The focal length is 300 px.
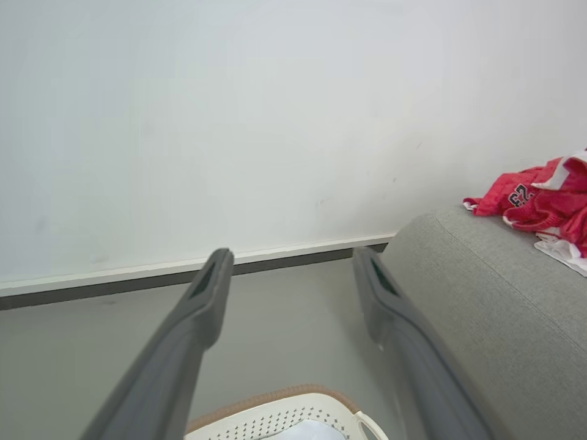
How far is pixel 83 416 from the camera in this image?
444 mm

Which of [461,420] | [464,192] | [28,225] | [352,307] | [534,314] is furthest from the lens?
[464,192]

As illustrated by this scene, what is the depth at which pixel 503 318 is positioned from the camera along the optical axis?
0.40 metres

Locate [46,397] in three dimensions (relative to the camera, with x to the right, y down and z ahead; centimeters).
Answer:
(-41.9, 30.1, 46.5)

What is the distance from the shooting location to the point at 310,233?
788 millimetres

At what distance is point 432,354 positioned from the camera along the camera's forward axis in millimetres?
66

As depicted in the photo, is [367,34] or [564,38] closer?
[367,34]

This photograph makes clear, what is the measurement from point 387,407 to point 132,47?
0.74 meters

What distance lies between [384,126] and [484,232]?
31.7 centimetres

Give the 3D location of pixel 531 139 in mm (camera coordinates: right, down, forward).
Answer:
(715, -244, 895)

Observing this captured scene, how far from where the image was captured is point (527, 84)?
751 mm

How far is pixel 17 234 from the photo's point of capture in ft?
1.66

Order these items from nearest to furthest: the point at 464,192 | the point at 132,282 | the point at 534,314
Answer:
the point at 534,314 → the point at 132,282 → the point at 464,192

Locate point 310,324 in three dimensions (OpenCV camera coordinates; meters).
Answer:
(0.042, 0.245, 0.687)

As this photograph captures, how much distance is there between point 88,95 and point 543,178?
69.6 cm

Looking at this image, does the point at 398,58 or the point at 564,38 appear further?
the point at 564,38

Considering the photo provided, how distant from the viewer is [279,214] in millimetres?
709

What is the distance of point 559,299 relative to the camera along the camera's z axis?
376 mm

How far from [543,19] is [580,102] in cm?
38.1

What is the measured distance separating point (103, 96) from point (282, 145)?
1.029 feet

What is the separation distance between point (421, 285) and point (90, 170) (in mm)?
595

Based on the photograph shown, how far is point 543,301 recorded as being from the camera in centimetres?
38.0
